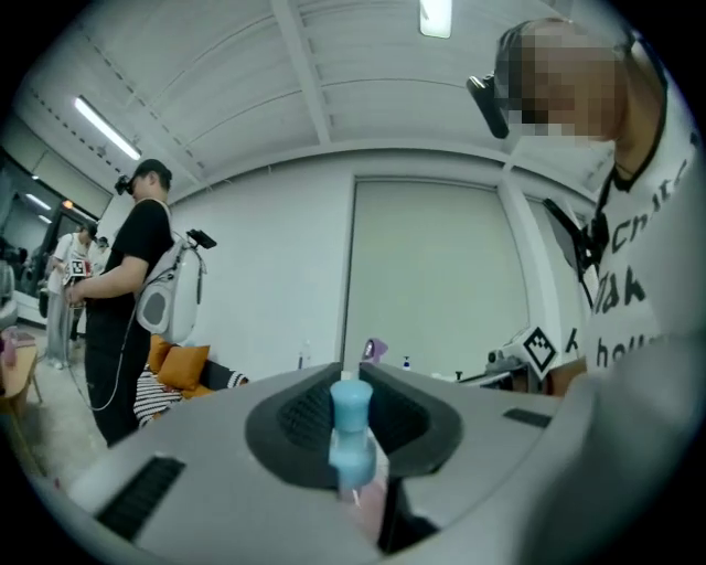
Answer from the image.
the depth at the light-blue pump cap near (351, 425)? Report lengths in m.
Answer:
0.08 m.
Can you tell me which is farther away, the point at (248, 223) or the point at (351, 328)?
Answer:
The point at (248, 223).
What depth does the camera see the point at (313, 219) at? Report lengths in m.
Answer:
1.27 m.
